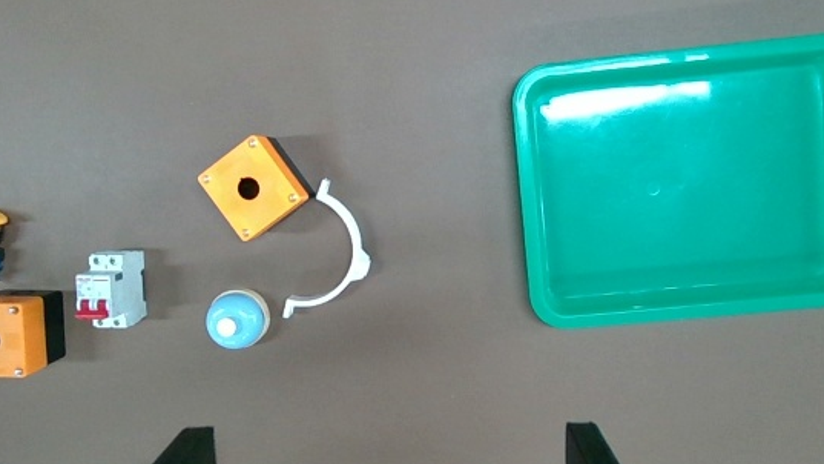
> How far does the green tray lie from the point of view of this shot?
0.603 m
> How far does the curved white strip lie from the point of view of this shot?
0.615 m
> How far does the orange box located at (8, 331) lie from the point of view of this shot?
0.597 m
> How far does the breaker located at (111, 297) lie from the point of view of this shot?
0.588 m
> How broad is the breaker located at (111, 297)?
0.067 m
